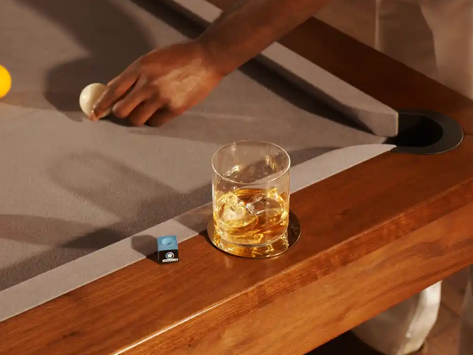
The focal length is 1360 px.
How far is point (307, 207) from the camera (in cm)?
153.4
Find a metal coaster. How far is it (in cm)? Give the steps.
Pixel: (257, 249)
Edge pixels: (212, 244), (298, 239)
Size in pixels = √((298 − 212)² + (244 − 239)²) = 86 px
Physical size ≈ 9.3 cm
Distance = focal length × physical size / size in pixels = 1360 × 9.3 / 86 = 147.1 cm
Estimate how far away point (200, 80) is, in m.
1.744
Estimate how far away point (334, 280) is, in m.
1.517
